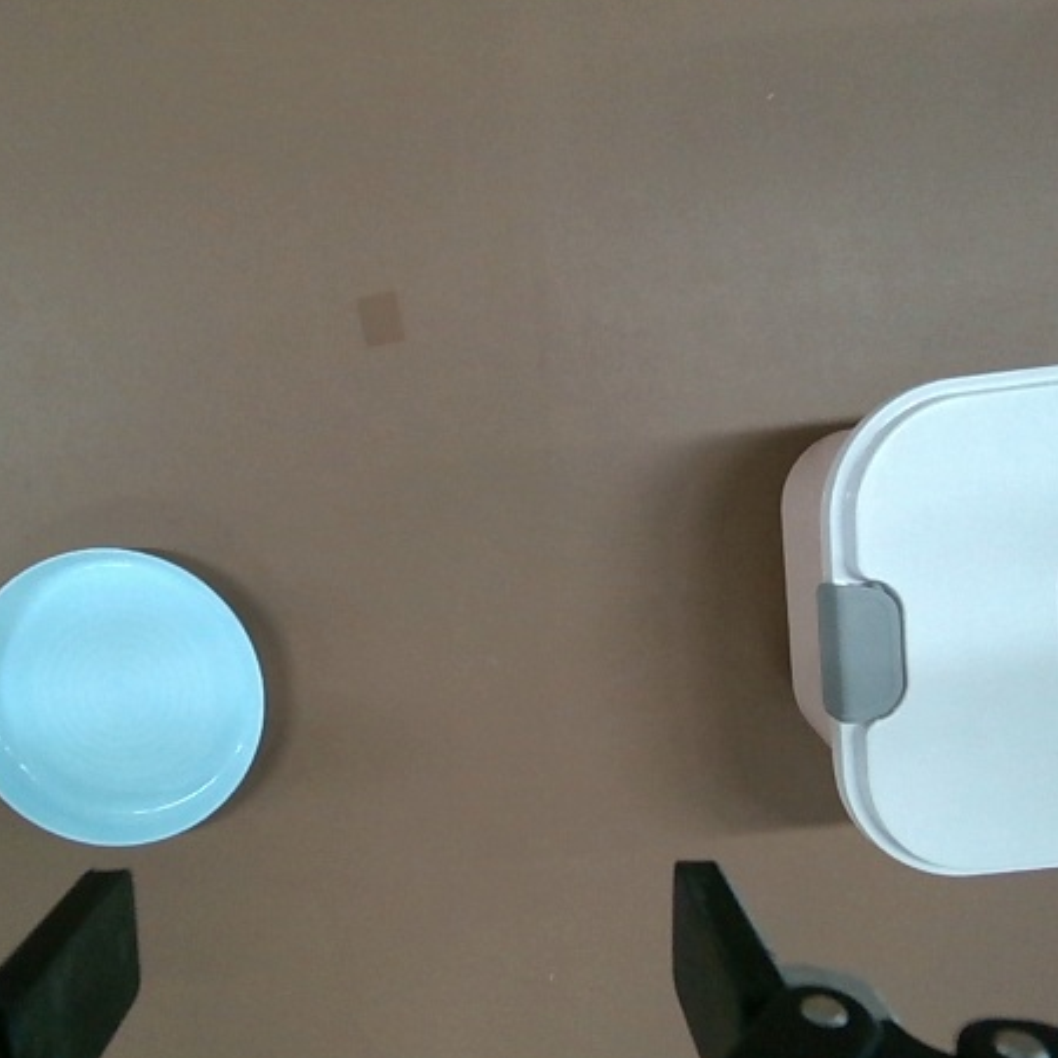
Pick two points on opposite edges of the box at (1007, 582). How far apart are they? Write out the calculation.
Real size ~ 23.1 cm
Edges: (991, 375), (1030, 867)
Size in pixels = sqrt((1030 - 991)**2 + (867 - 375)**2) = 494 px
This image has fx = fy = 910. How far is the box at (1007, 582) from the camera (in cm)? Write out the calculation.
Distance = focal length * real size / size in pixels = 910 * 23.1 / 494 = 42.6 cm
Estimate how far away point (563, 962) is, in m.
0.59
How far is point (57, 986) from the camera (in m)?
0.12
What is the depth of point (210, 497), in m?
0.56
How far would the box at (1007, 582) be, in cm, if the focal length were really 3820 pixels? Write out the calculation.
Distance = focal length * real size / size in pixels = 3820 * 23.1 / 494 = 178.6 cm
